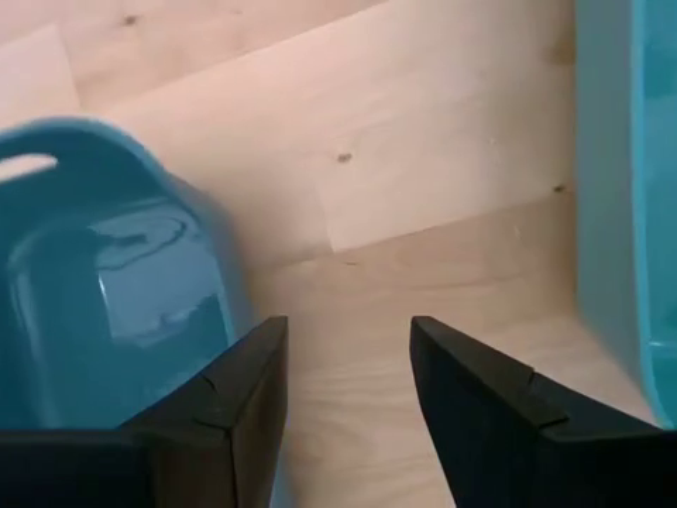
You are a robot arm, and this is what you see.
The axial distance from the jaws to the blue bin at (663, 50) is 8.2 cm.
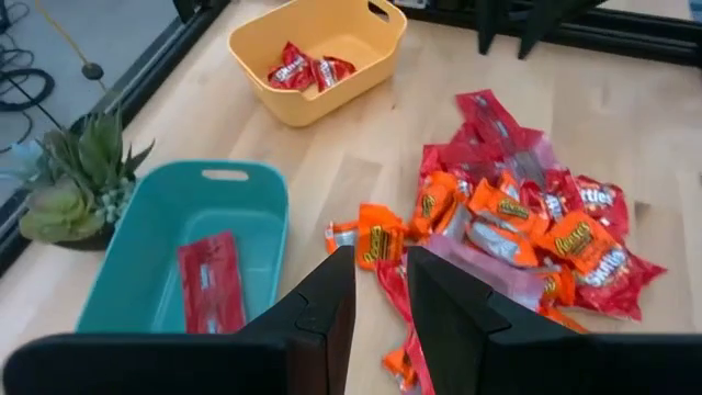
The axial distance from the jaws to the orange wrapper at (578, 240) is 21.3 cm.
